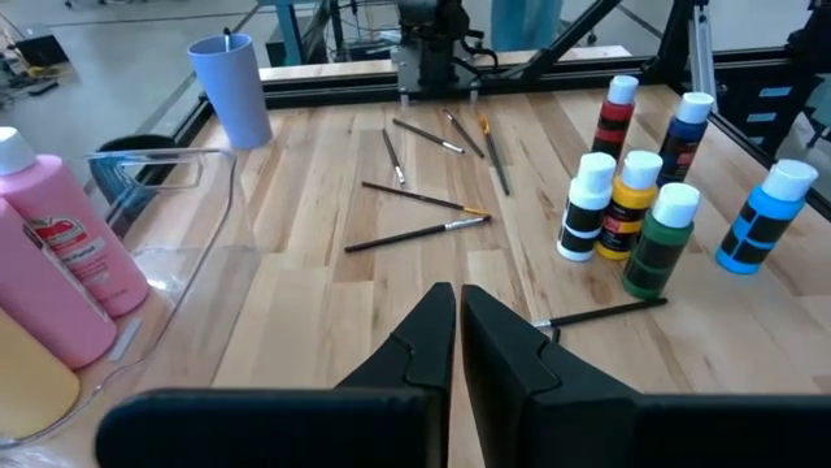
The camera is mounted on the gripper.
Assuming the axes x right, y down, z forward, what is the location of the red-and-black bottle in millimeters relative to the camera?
218, -131, 458
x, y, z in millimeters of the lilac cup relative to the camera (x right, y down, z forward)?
-231, -185, 520
